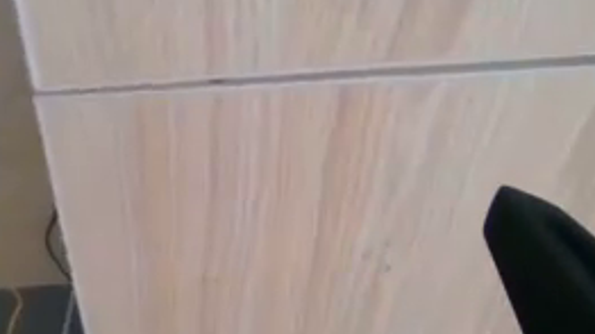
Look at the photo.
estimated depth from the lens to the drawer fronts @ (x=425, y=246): 54.5 cm.
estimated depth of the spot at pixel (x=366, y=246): 53.1 cm.
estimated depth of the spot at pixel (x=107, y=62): 37.0 cm.
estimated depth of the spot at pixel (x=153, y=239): 47.8 cm.
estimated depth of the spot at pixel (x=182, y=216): 46.9 cm.
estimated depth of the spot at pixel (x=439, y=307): 60.9 cm.
